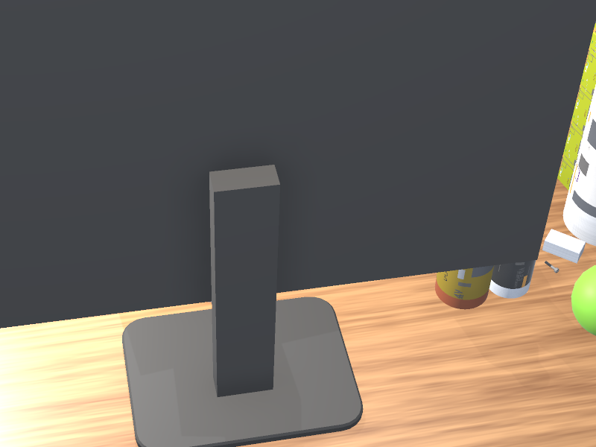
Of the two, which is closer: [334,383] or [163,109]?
[163,109]

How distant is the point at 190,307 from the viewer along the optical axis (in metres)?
1.289

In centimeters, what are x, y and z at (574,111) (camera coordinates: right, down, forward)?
(30.9, -12.5, 138.2)

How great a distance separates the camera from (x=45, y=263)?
1060 millimetres

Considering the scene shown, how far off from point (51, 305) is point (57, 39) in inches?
11.26

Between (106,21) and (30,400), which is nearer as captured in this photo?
(106,21)

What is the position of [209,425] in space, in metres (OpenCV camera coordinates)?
(-0.083, 0.191, 1.170)

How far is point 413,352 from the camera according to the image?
1.256 meters

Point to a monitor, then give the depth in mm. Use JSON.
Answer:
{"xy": [267, 180], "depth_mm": 1018}

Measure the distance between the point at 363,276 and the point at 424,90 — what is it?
21.7 cm

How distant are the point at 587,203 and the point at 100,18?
65.3cm

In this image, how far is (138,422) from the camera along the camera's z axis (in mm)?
1169

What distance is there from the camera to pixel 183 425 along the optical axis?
46.04 inches

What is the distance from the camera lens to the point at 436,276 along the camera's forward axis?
1333 mm

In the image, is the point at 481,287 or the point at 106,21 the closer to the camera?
the point at 106,21

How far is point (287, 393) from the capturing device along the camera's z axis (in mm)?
1200

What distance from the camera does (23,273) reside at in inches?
41.87

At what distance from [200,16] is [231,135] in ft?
0.394
